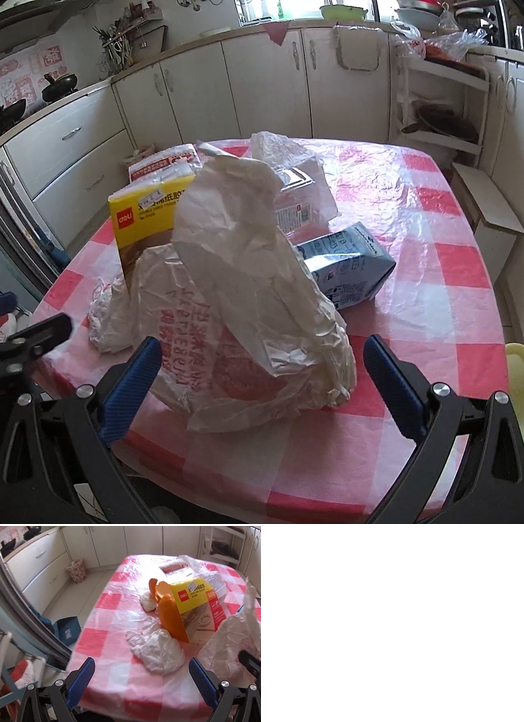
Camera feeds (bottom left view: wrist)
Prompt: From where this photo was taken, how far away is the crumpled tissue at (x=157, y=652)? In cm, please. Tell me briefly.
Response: Looks like 18.0cm.

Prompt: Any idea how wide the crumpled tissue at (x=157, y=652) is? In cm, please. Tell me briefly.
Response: Best guess: 6.4cm.

